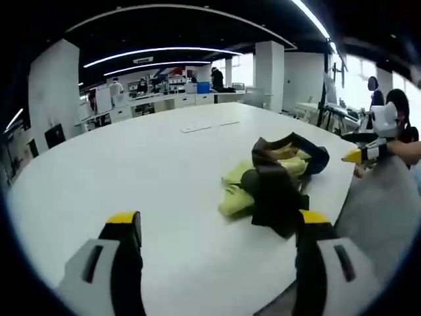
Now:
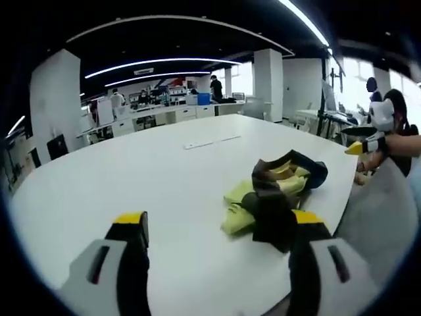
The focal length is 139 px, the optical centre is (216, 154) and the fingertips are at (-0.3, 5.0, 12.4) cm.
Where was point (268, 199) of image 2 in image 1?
[269, 176]
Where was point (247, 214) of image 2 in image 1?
[246, 195]
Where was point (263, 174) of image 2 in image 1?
[264, 153]
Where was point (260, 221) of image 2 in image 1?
[260, 201]
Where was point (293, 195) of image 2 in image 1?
[294, 176]
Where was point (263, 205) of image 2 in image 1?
[264, 181]
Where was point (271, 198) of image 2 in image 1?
[273, 175]
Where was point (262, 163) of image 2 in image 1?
[262, 142]
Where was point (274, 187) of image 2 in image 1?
[276, 164]
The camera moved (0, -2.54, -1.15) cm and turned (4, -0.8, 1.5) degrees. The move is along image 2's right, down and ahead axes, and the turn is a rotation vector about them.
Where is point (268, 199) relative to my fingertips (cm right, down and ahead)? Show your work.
Same point in image 1: (269, 176)
Lens distortion: too large to triangulate
Depth by eye ≈ 17.7 cm
Right of the camera ≈ 7.2 cm
Down from the camera ≈ 6.3 cm
From the fingertips = (right, down, depth) − fingertips = (7.2, 6.3, 17.7) − (-0.3, 5.0, 12.4) = (7.5, 1.3, 5.3) cm
Between the fingers? no
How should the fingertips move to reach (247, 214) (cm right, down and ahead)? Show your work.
Same point in image 1: (246, 195)
Lens distortion: small
Corrected for the turn = (246, 195) rotated by (-4, 0.8, -1.5) degrees = (250, 205)
Parallax in y = 205 − 214 = -9 px, too small to triangulate
Depth by eye ≈ 22.8 cm
Right of the camera ≈ 5.6 cm
Down from the camera ≈ 10.8 cm
From the fingertips = (right, down, depth) − fingertips = (5.6, 10.8, 22.8) − (-0.3, 5.0, 12.4) = (5.9, 5.8, 10.4) cm
Between the fingers? no
